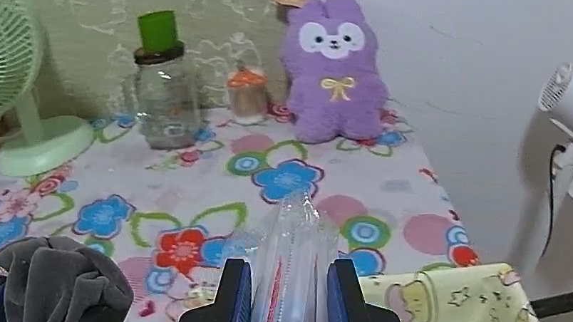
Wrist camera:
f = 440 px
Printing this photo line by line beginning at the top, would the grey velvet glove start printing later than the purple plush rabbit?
yes
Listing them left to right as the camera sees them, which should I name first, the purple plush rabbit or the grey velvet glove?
the grey velvet glove
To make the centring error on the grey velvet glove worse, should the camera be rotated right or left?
right
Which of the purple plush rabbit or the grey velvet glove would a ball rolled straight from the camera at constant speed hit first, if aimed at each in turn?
the grey velvet glove
